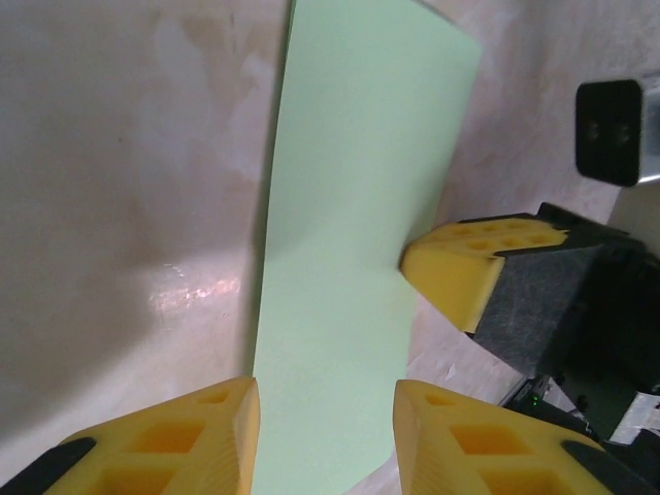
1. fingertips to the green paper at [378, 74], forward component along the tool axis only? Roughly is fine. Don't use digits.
seven centimetres
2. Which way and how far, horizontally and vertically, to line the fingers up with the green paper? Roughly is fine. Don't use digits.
right by two centimetres / up by seven centimetres
